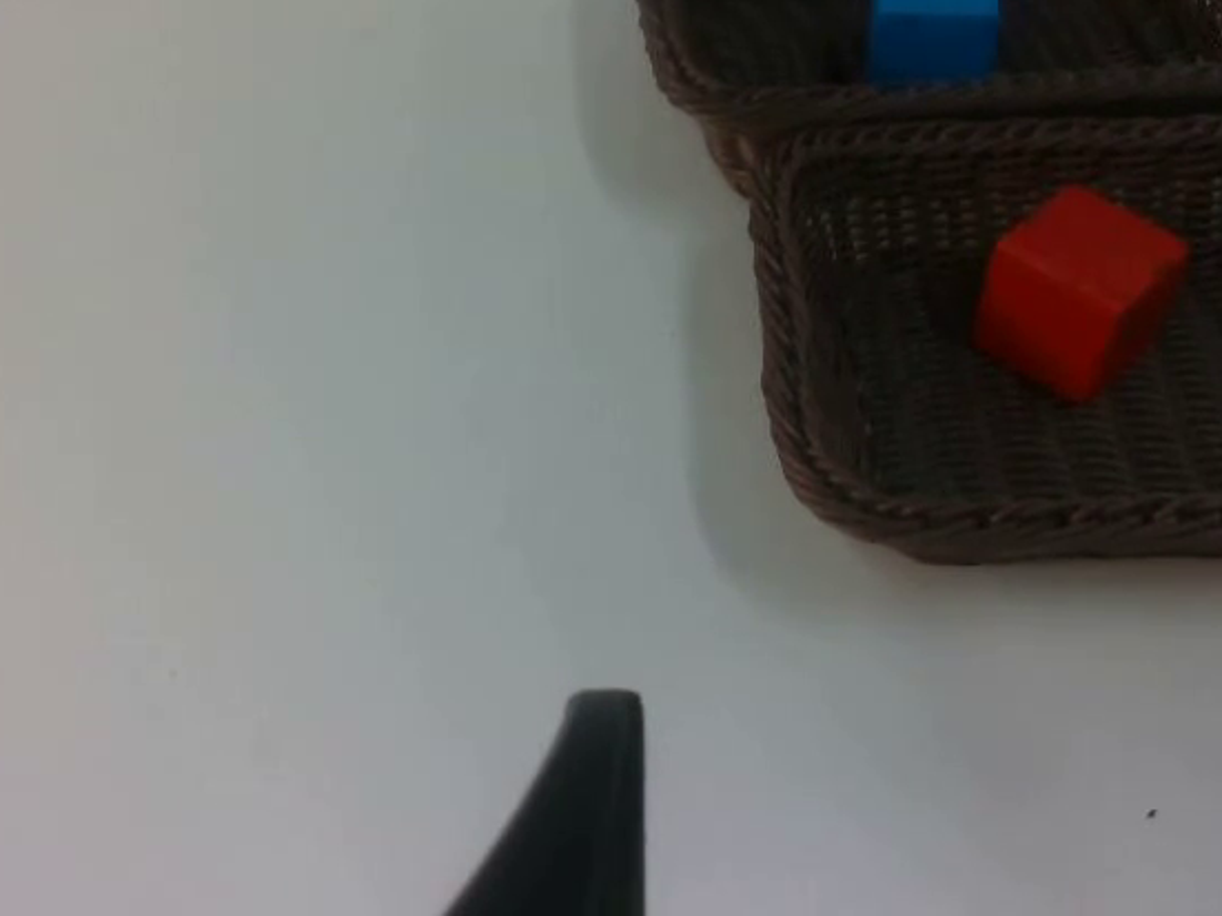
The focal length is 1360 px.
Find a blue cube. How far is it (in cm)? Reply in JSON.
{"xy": [934, 16], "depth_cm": 56.0}
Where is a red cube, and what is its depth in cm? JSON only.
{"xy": [1083, 278], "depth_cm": 46.3}
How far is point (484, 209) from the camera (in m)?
0.59
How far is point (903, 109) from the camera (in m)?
0.52
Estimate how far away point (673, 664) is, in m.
0.44
